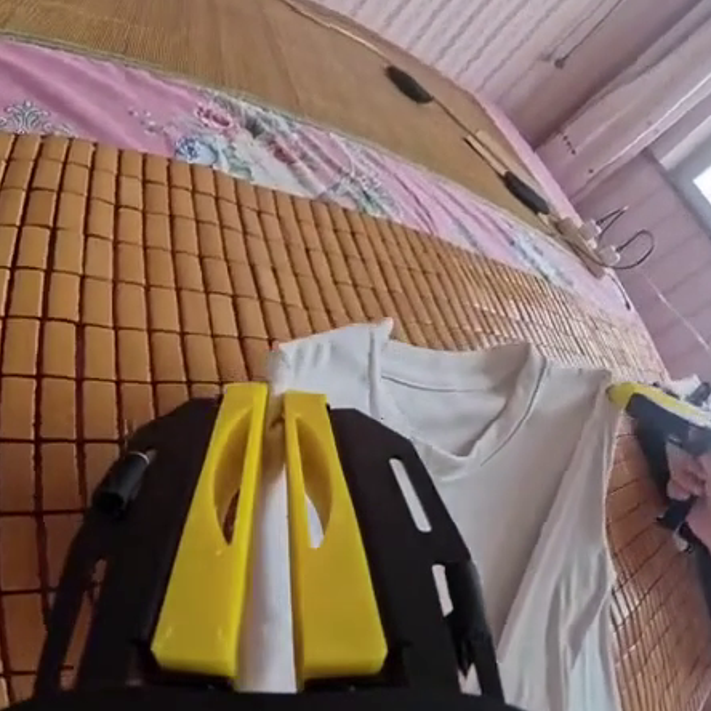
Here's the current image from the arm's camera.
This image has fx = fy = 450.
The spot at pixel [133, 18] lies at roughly 22in from the camera.
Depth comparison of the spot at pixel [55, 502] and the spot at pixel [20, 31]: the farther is the spot at pixel [20, 31].
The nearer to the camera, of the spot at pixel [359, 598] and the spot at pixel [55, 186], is the spot at pixel [359, 598].
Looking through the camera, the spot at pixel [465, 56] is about 64in away.
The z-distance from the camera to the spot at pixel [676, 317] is 65in.
